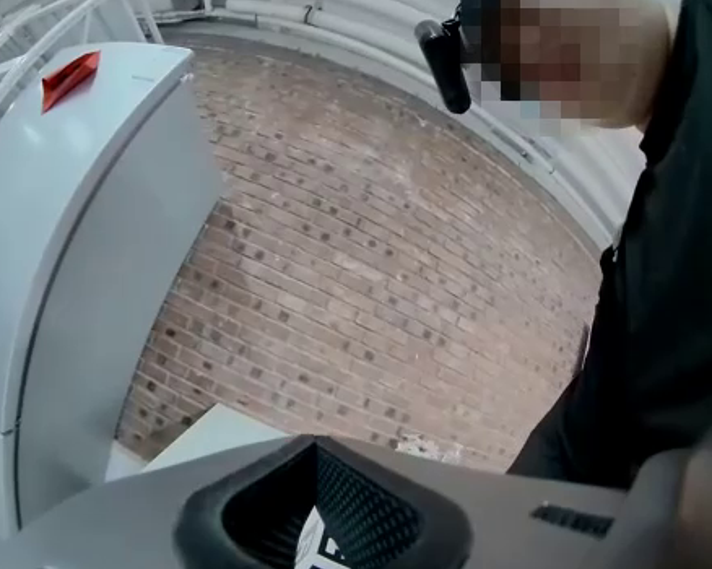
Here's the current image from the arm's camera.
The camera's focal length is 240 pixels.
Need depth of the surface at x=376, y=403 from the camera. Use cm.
about 91.2 centimeters

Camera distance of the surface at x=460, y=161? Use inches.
about 50.0 inches

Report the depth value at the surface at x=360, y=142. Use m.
about 1.113 meters

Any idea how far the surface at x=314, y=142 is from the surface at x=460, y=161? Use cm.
about 77.2 centimeters

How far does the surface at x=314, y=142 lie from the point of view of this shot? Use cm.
about 105.2 centimeters

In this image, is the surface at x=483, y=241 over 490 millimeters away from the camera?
yes

